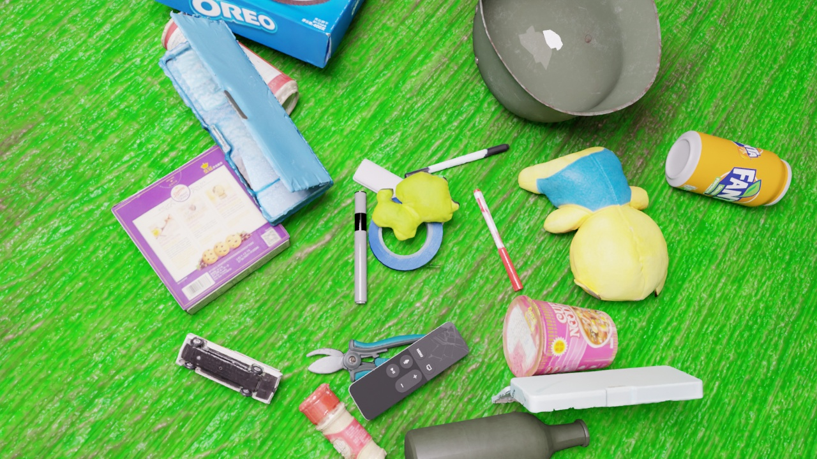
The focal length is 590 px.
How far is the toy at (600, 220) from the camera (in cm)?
74.6
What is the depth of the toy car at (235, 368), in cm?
64.9
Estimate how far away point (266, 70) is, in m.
0.694
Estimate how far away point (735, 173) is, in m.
0.760
